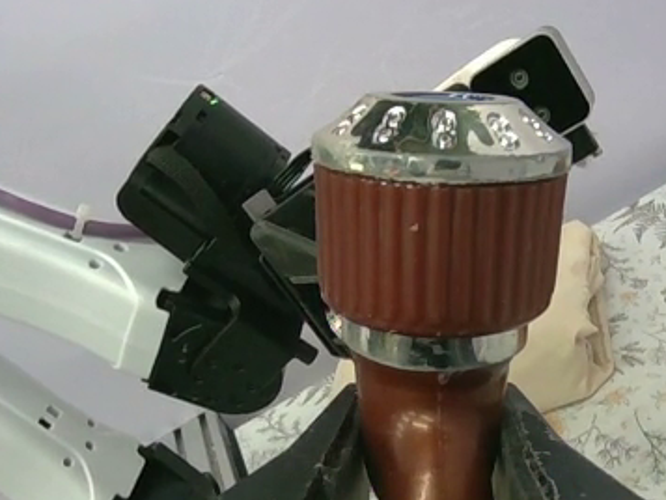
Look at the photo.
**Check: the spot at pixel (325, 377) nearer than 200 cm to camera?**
yes

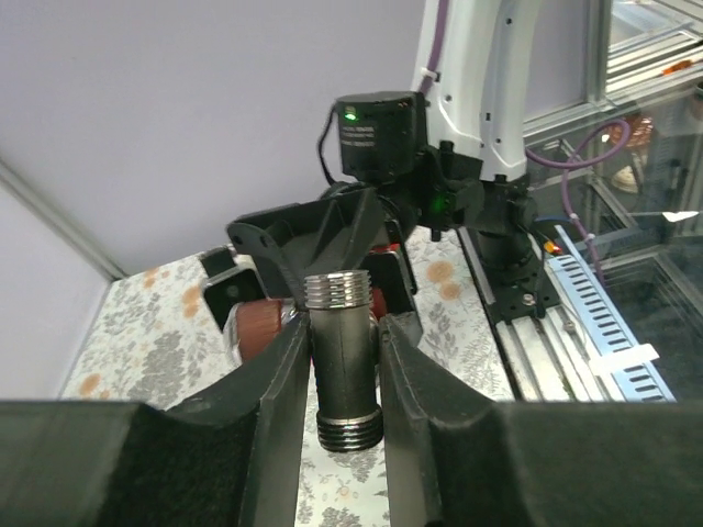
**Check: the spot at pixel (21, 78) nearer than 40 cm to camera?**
no

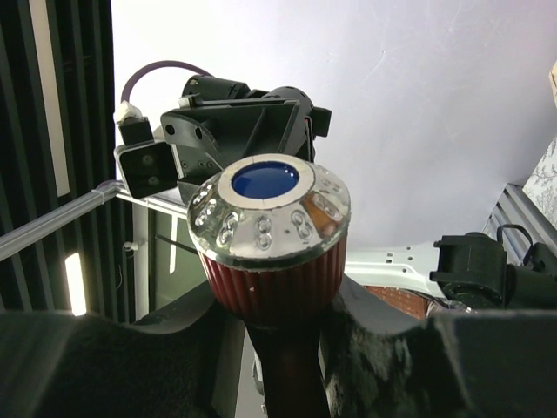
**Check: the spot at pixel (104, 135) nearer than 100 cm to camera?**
no

